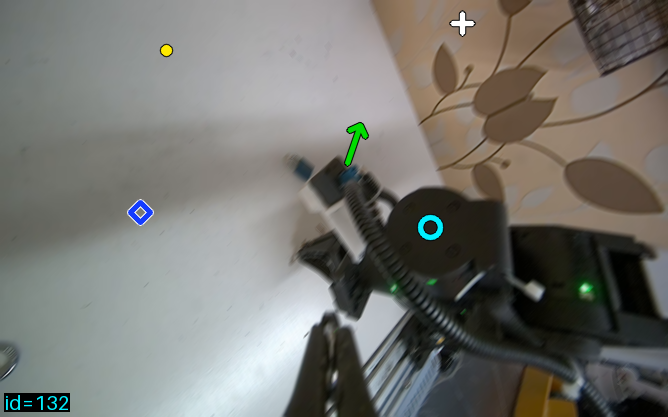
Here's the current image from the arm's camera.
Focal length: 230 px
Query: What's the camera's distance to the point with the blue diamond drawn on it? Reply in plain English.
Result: 0.242 m, roughly.
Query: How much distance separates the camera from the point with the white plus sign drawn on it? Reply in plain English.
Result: About 0.541 m.
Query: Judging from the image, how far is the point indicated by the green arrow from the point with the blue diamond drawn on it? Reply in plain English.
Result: Around 0.383 m.
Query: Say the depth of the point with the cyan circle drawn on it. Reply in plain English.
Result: 0.143 m.
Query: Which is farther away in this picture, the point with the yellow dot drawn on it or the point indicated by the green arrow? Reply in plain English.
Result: The farther one is the point indicated by the green arrow.
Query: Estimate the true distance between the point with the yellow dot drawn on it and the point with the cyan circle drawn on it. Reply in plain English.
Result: It comes to 0.364 m.
